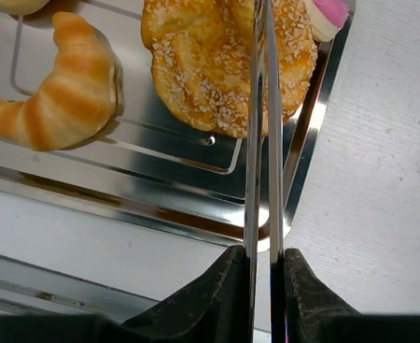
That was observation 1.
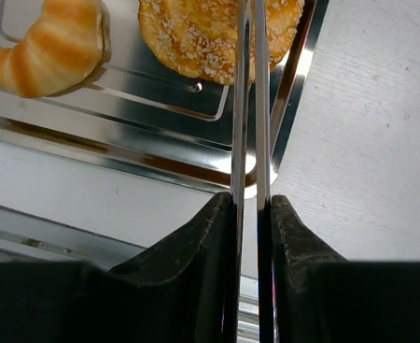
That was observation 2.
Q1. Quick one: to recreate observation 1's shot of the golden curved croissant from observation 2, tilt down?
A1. no

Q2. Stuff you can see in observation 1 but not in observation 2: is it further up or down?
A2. up

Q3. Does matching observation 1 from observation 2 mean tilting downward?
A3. no

